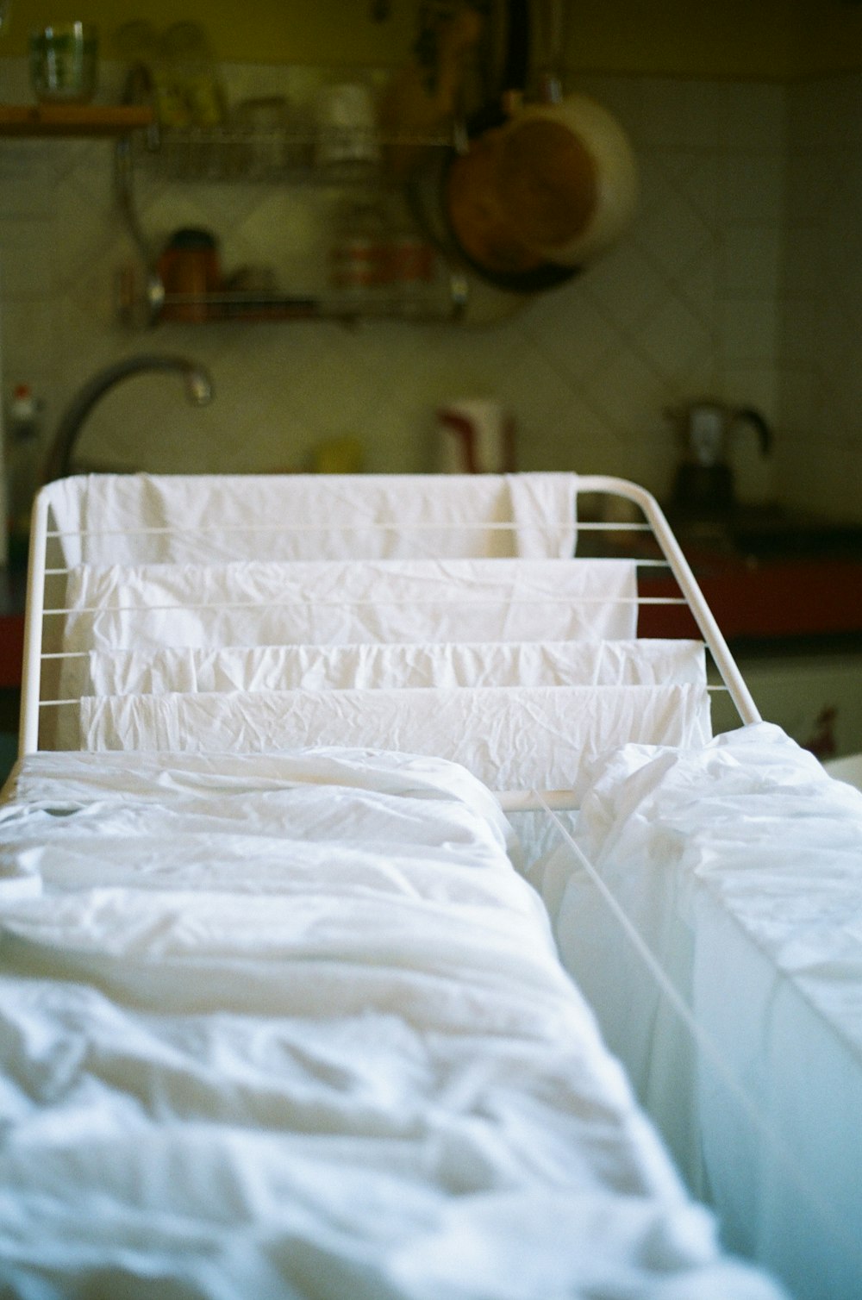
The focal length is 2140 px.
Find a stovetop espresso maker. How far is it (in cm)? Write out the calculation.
Pixel: (710, 454)
Edge pixels: (690, 514), (727, 406)
Span in pixels = sqrt((727 - 690)^2 + (514 - 406)^2) = 114 px
Physical span ≈ 15.6 cm
Distance from the camera = focal length * physical span / span in pixels = 2140 * 15.6 / 114 = 292.8 cm
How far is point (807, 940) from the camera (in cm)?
141.5
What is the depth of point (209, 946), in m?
1.35
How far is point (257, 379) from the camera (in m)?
2.87
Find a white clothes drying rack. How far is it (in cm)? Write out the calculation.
Pixel: (507, 797)
Edge pixels: (28, 610), (705, 604)
Span in pixels = sqrt((705 - 28)^2 + (610 - 604)^2) = 677 px
Physical span ≈ 55.8 cm
Distance from the camera = focal length * physical span / span in pixels = 2140 * 55.8 / 677 = 176.4 cm
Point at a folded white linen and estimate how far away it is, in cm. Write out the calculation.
Pixel: (417, 726)
Edge pixels: (84, 721), (708, 726)
Span in pixels = sqrt((708 - 84)^2 + (726 - 721)^2) = 624 px
Physical span ≈ 49.6 cm
Distance from the camera = focal length * physical span / span in pixels = 2140 * 49.6 / 624 = 170.1 cm
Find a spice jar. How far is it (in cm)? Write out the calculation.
Pixel: (190, 276)
Edge pixels: (189, 320), (191, 227)
Span in pixels = sqrt((191 - 189)^2 + (320 - 227)^2) = 93 px
Physical span ≈ 11.9 cm
Distance from the camera = focal length * physical span / span in pixels = 2140 * 11.9 / 93 = 273.8 cm
